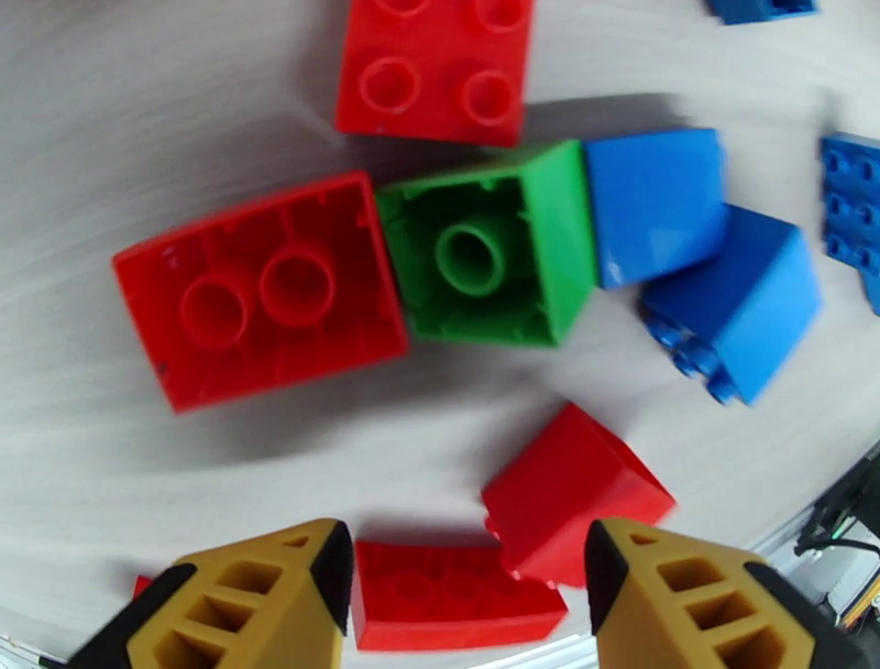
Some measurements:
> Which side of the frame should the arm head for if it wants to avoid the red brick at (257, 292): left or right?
Right.
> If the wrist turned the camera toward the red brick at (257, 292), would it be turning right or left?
Left.
